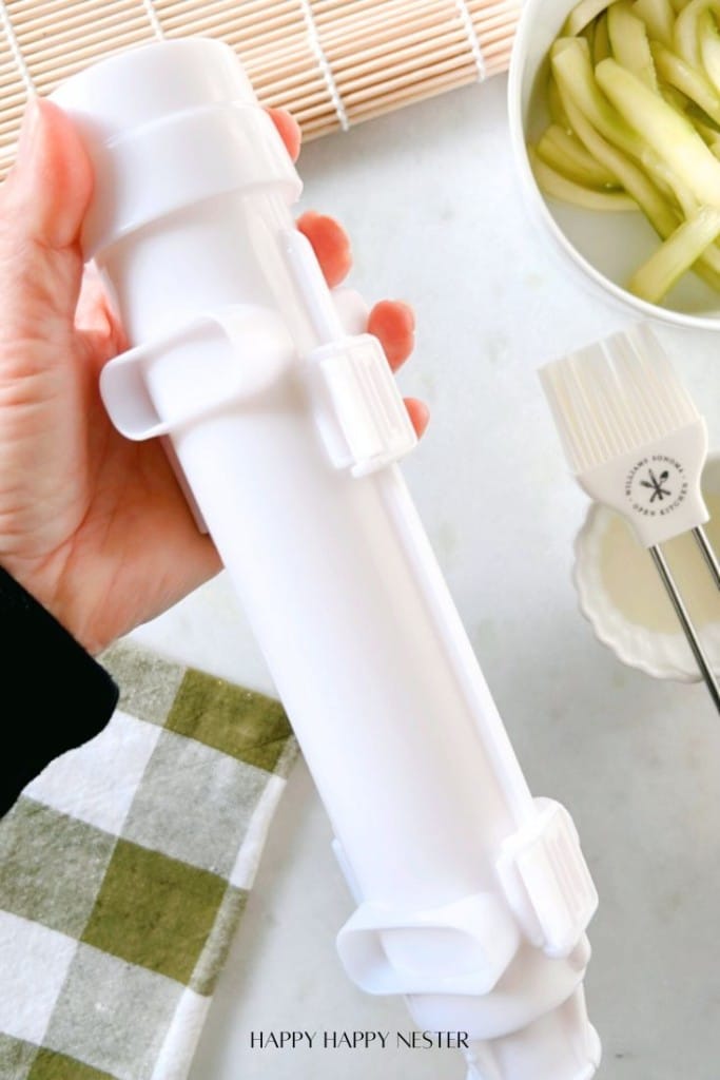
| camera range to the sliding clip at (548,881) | 45.3 centimeters |
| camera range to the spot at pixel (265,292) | 44.2 centimeters |
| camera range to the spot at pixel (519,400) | 59.1 centimeters |
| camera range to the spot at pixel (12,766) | 51.0 centimeters |
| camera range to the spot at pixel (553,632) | 58.8 centimeters |
